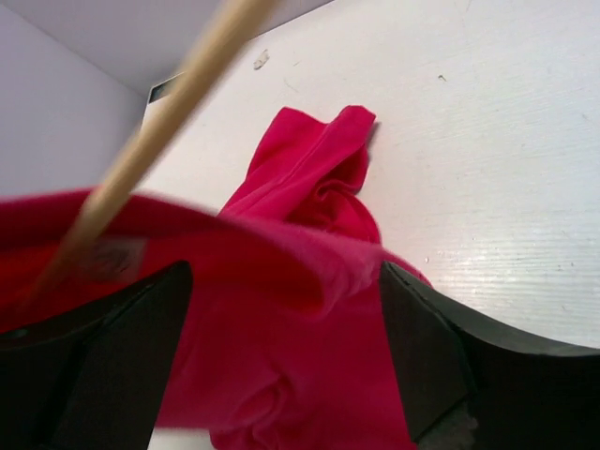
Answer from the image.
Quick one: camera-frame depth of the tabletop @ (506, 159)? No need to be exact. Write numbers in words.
Twenty-nine centimetres
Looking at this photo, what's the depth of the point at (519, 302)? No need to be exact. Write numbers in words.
Twenty-six centimetres
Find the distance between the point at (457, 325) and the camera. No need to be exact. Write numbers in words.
Eight centimetres
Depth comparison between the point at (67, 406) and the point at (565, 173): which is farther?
The point at (565, 173)
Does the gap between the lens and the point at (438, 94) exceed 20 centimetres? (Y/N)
Y
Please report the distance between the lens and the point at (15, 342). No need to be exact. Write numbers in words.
Seven centimetres
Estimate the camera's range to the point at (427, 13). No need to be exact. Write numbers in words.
Thirty-eight centimetres
